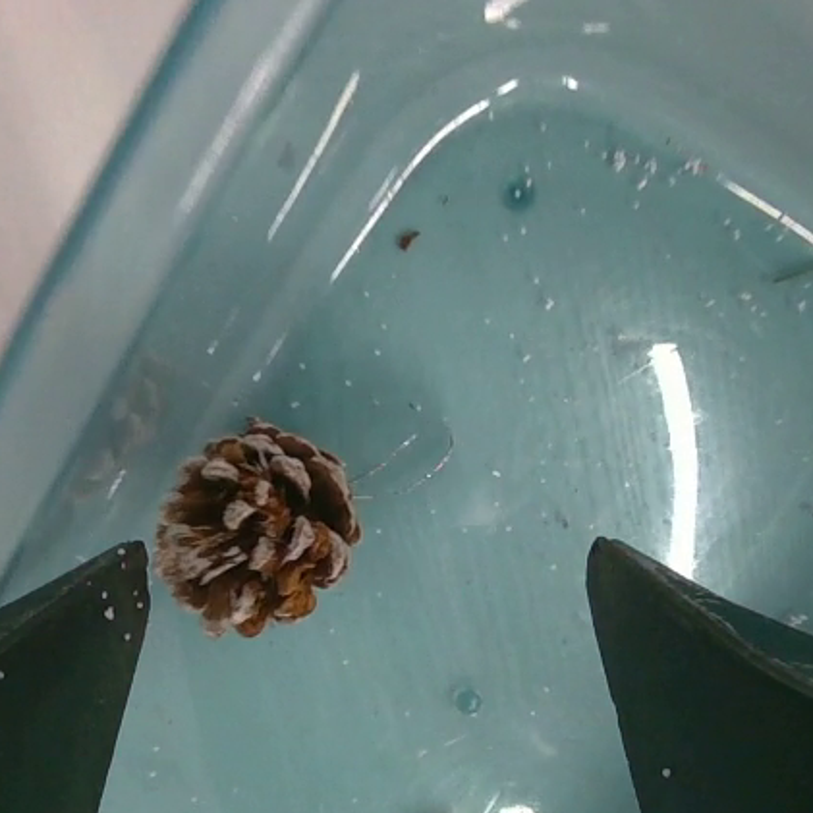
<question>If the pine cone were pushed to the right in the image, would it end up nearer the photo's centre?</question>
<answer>Yes.</answer>
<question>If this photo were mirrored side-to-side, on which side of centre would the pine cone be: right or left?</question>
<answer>Right.</answer>
